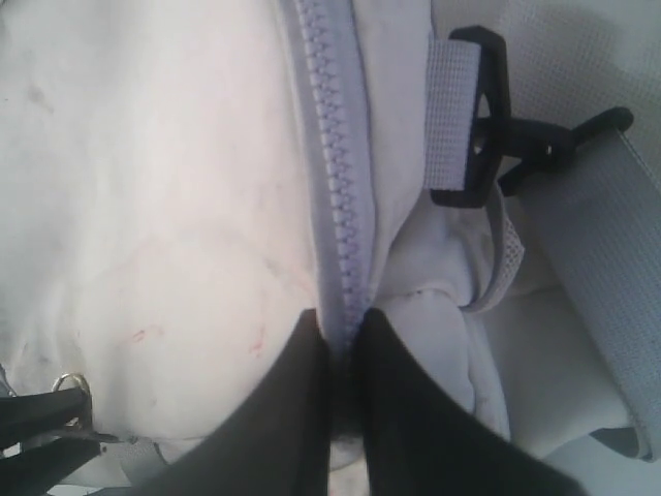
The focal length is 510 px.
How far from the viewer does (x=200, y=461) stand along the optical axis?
0.064 m

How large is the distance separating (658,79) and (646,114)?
0.49 inches

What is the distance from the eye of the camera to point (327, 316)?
3.95 inches

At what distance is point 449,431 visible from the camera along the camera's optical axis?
0.069 meters

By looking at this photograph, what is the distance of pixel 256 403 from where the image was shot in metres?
0.080

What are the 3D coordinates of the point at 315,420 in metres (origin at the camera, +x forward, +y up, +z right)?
(0.074, -0.028, -0.002)

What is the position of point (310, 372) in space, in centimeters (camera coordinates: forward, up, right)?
(8.9, -2.6, -0.3)

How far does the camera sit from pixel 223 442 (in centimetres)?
6.9

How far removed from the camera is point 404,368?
89 millimetres

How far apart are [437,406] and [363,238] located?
0.035 metres

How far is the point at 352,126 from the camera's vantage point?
0.320 feet

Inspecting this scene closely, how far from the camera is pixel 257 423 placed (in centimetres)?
7.4

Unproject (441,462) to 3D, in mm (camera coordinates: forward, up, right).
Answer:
(63, -29, 14)

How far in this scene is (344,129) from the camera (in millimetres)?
96
